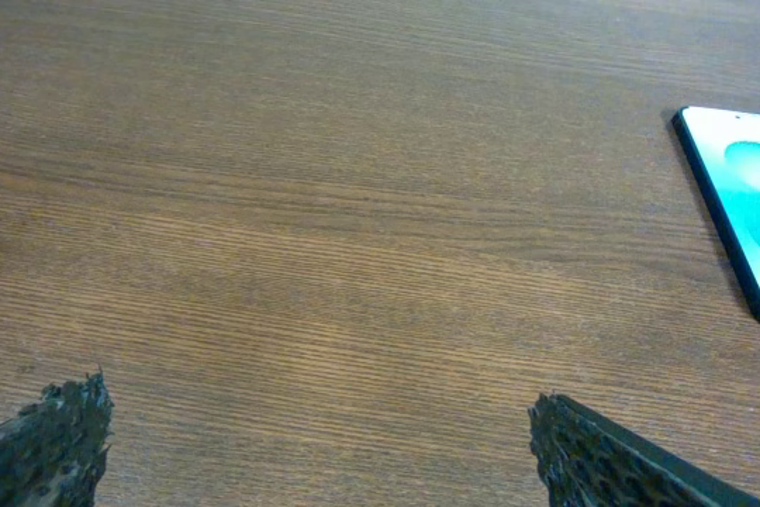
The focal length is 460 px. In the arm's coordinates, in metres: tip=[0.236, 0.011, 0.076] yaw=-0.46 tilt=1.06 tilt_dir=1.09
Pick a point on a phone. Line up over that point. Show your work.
Phone: pixel (728, 138)
Going straight down, the gripper lands at: (314, 480)
Gap right in the image ≈ 0.253 m
Gap up in the image ≈ 0.197 m
Image right, in the arm's axes = (cos(yaw), sin(yaw)) = (cos(-0.46), sin(-0.46)) = (0.896, -0.444)
Image up, in the arm's axes = (-sin(yaw), cos(yaw)) = (0.444, 0.896)
Move = gap right * image right + gap up * image up = 0.253 * (0.896, -0.444) + 0.197 * (0.444, 0.896) = (0.314, 0.064) m
Goal = tip + move = (0.236, 0.011) + (0.314, 0.064) = (0.550, 0.075) m
Length of the move = sqrt(0.314^2 + 0.064^2) = 0.320 m
Lined up already (within 0.02 m)? 0.320 >= 0.02, so no
